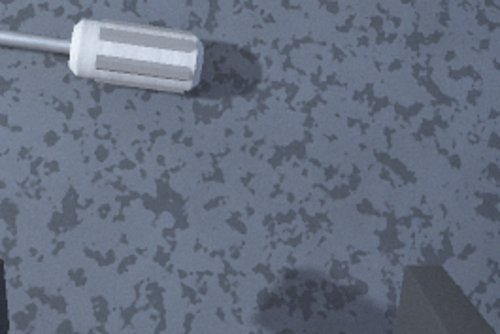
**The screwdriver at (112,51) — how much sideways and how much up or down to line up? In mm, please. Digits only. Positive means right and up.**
(-33, +45)

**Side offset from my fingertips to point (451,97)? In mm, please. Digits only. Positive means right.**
+114

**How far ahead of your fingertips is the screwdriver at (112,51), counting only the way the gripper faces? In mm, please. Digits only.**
84

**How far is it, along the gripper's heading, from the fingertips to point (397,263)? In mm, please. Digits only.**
84

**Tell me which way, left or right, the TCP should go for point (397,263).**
right

